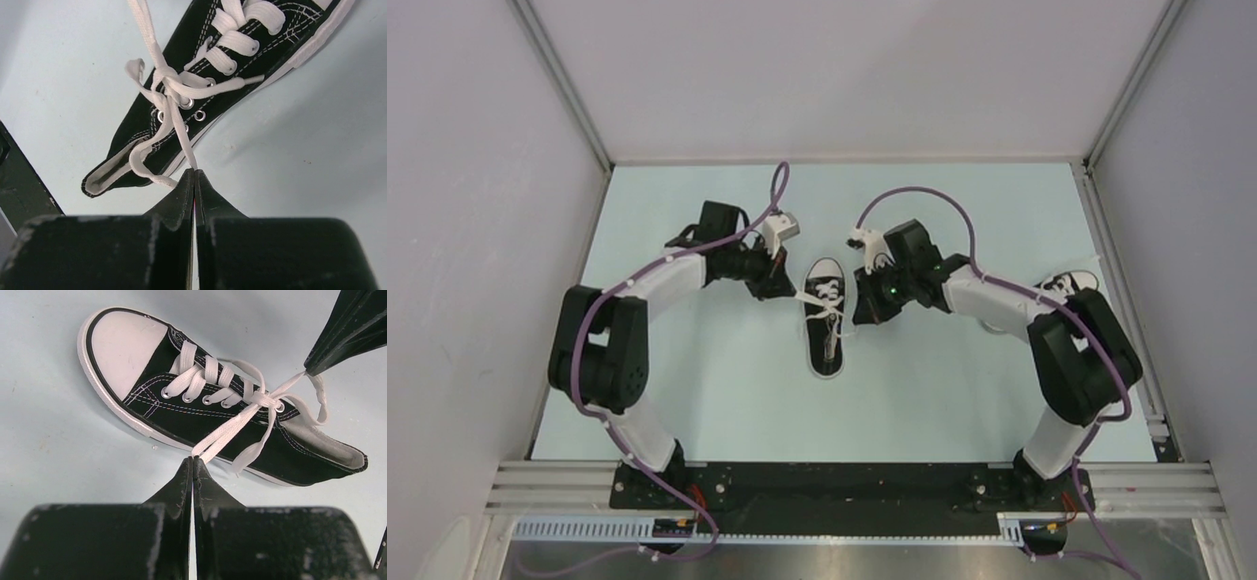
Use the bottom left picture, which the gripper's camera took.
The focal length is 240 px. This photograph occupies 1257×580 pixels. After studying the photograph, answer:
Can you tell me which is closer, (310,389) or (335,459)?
(335,459)

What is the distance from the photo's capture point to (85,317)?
0.673ft

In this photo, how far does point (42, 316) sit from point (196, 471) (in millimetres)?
190

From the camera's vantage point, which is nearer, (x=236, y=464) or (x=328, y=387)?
(x=236, y=464)

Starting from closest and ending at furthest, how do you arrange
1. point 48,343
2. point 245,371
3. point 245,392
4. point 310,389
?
point 245,392 → point 48,343 → point 245,371 → point 310,389

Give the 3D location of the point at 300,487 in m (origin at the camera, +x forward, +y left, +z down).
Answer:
(0.264, -0.118, 0.057)

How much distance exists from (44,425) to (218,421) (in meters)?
0.145

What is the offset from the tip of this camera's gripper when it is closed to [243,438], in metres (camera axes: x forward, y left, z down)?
(0.047, -0.042, -0.016)

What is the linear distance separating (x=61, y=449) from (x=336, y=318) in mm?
227

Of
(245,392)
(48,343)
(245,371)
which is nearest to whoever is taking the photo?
(245,392)

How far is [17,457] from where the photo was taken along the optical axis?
187 mm

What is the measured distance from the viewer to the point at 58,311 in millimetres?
199

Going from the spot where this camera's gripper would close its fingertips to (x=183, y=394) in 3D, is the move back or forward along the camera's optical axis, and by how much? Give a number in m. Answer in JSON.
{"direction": "forward", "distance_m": 0.036}

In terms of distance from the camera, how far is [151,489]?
21.7 centimetres

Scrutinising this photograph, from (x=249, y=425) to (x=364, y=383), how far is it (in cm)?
20.8

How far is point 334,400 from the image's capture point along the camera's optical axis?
282mm

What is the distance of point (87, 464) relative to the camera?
0.202 m

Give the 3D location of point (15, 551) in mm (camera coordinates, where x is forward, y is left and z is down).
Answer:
(31, 24, 15)

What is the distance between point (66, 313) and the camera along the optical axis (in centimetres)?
20.1

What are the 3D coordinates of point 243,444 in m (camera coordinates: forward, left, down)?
(0.199, -0.041, 0.006)

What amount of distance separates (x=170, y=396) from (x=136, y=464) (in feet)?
0.240

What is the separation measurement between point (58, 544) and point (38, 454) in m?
0.194

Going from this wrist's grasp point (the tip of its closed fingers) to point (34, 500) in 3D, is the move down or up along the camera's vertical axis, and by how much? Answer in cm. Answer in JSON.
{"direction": "down", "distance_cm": 3.4}

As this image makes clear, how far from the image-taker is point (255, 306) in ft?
0.835

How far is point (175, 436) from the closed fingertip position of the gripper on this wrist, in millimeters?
54

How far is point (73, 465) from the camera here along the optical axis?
7.82 inches

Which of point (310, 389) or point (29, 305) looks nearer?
point (29, 305)
